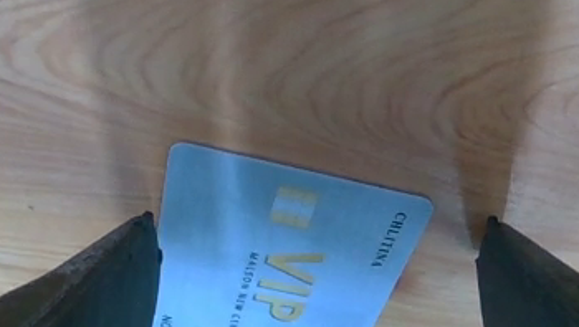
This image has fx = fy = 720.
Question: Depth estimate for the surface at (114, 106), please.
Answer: roughly 13.5 cm

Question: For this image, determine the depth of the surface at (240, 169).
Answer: roughly 14.3 cm

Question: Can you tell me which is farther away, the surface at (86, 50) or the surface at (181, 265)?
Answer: the surface at (181, 265)

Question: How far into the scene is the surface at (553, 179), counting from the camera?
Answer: roughly 13.7 cm

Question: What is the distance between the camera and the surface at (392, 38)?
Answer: roughly 11.9 cm

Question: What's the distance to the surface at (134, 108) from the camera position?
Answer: roughly 13.5 cm

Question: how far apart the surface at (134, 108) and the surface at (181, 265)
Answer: roughly 4.5 cm

